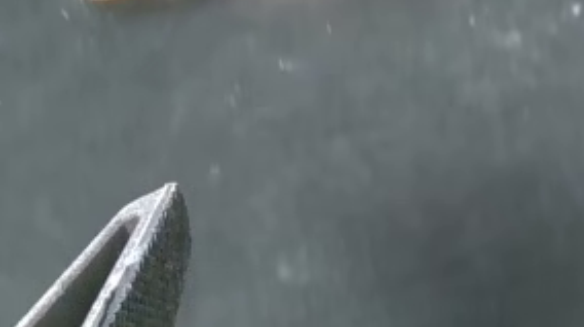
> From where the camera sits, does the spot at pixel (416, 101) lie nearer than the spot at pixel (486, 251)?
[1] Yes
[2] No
[2] No
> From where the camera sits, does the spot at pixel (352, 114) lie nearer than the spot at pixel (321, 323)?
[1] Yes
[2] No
[2] No
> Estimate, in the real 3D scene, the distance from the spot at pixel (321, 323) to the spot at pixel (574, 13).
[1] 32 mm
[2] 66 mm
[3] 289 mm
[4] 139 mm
[3] 289 mm
